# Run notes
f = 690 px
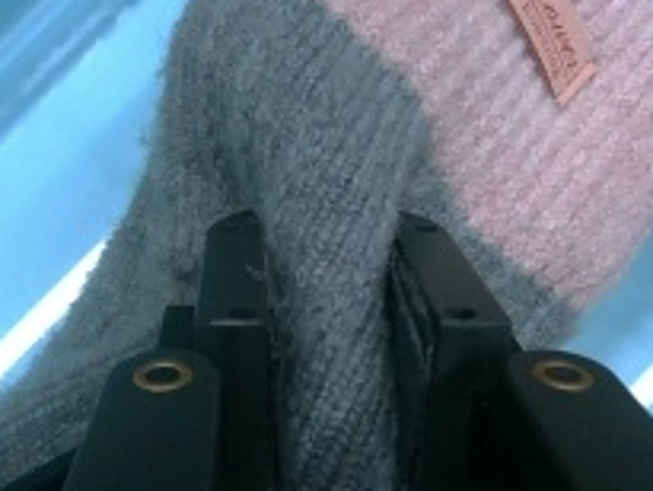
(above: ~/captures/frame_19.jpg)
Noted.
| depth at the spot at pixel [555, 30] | 12 cm |
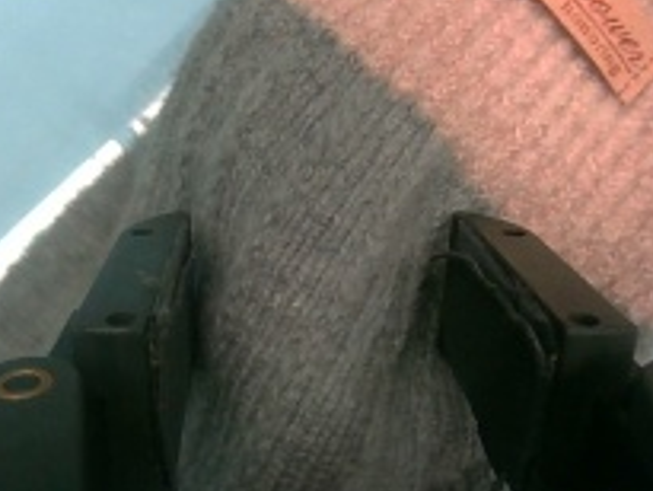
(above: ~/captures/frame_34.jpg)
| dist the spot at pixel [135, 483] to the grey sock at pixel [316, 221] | 4 cm |
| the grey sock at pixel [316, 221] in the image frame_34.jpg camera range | 10 cm |
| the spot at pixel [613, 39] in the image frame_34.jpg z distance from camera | 11 cm |
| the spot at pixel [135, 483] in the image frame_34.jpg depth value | 7 cm |
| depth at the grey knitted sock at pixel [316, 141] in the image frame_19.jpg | 10 cm |
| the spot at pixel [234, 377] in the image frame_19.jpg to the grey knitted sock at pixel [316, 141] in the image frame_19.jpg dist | 4 cm |
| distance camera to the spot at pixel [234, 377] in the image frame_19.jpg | 8 cm |
